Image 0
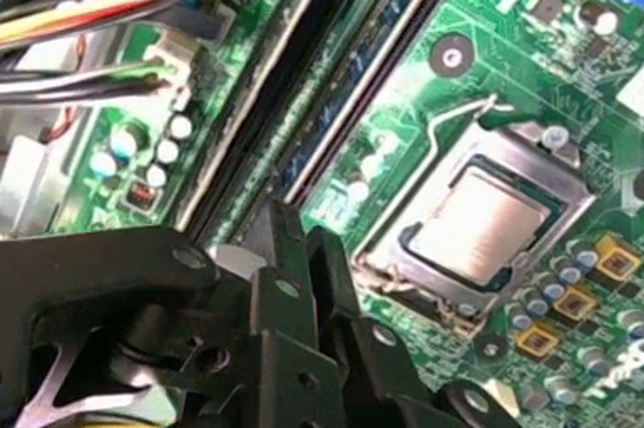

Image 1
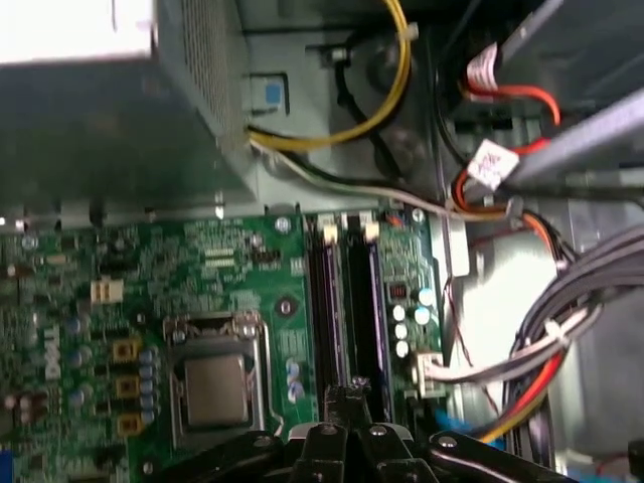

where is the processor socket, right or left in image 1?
left
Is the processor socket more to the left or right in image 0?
right
